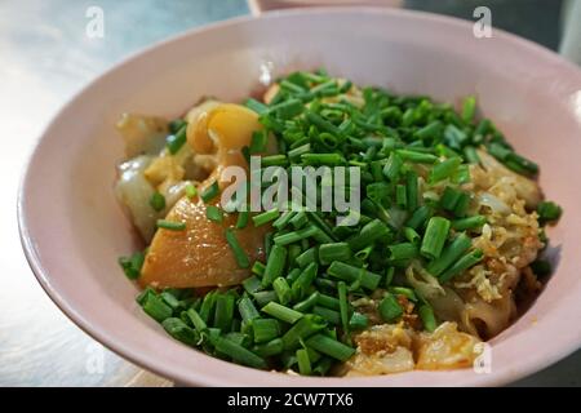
(1) Which of the two, the food in bowl at (x=316, y=257) or pixel (x=373, y=38), is further from the camera?
Solution: pixel (x=373, y=38)
(2) At what distance from the camera does the chopped green onion at (x=354, y=274) appear in centimeters?
Solution: 27.7 cm
(3) How far does the camera sit from pixel (x=216, y=248) in centimeters?
Solution: 29.0 cm
(4) From this vantage point, how far off is pixel (x=458, y=340) in centimeters?
Solution: 26.4 cm
(5) How far does pixel (x=332, y=301) lie from the point of view of this shot in centimeters?
Solution: 27.5 cm
